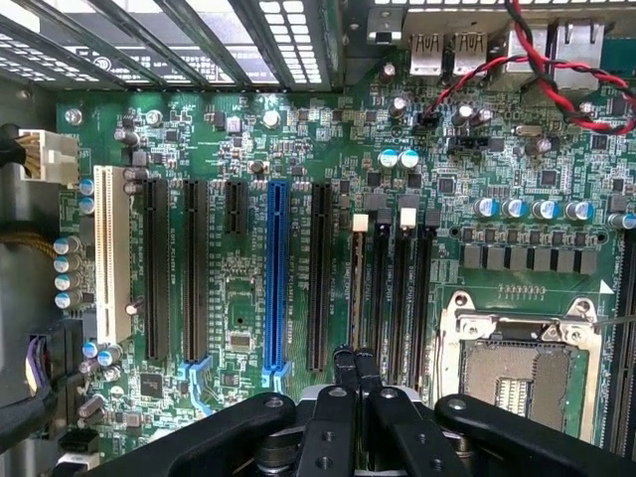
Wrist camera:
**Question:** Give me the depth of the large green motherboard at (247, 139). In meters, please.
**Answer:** Approximately 0.188 meters

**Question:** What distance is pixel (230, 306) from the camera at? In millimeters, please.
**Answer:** Approximately 196 millimeters

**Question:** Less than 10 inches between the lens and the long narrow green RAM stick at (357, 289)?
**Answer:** Yes

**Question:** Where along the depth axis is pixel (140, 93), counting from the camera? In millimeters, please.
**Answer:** Approximately 190 millimeters

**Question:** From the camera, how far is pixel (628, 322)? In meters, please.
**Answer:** Approximately 0.175 meters

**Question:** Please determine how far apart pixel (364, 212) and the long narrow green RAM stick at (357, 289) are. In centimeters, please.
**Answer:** Approximately 3.7 centimeters

